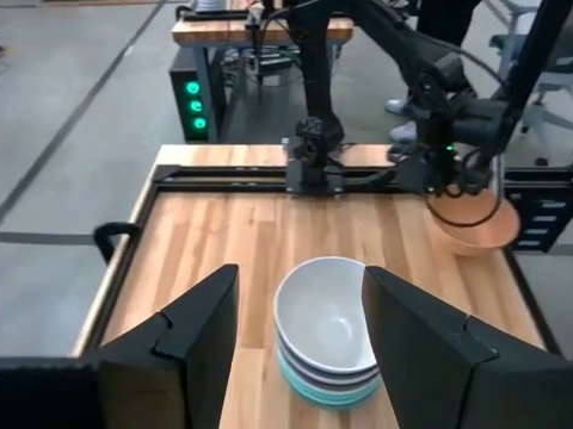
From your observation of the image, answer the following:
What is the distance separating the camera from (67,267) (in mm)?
1854

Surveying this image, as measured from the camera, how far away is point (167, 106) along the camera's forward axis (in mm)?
2980

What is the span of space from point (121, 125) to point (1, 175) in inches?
32.88

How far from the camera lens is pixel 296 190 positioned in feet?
2.869

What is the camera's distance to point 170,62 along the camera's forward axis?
11.666ft

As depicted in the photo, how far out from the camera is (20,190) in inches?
90.36

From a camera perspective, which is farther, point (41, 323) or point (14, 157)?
point (14, 157)

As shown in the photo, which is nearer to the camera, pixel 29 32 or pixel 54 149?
pixel 54 149

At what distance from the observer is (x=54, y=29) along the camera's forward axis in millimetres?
4234

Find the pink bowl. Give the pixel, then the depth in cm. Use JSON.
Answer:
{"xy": [494, 227], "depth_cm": 71.7}

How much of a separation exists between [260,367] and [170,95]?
2919mm

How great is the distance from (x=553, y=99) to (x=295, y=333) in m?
3.278

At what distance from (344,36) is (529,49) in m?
1.065

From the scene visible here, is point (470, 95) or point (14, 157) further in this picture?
point (14, 157)

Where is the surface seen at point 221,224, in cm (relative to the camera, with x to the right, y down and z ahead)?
(-14.1, 2.2, 83.2)

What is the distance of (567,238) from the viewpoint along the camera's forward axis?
1.962 metres

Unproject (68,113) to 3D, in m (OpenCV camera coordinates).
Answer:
(-1.698, -0.785, 2.934)

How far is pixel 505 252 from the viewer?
76.7cm
